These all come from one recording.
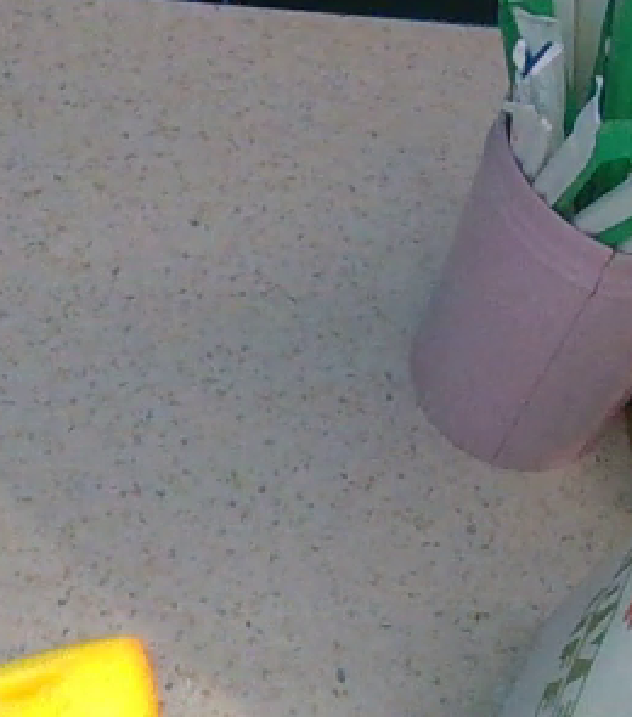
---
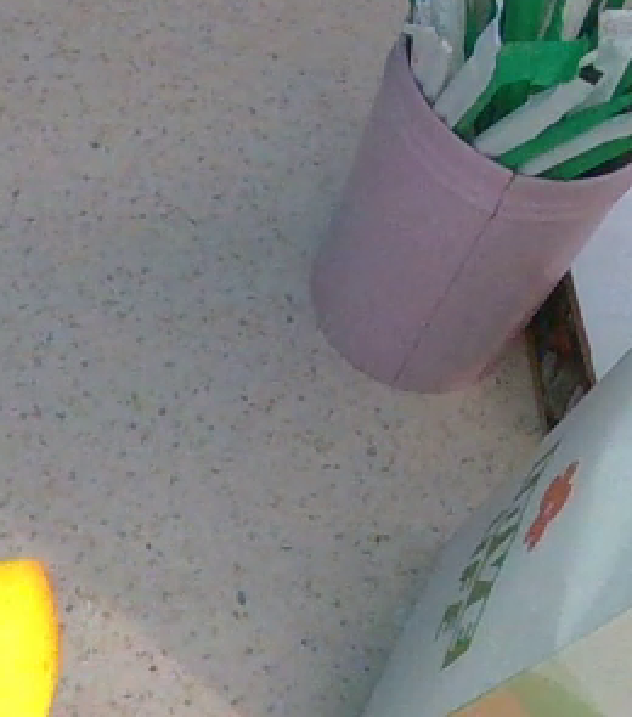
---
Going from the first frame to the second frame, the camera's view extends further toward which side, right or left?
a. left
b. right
b.
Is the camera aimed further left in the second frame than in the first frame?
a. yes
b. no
b.
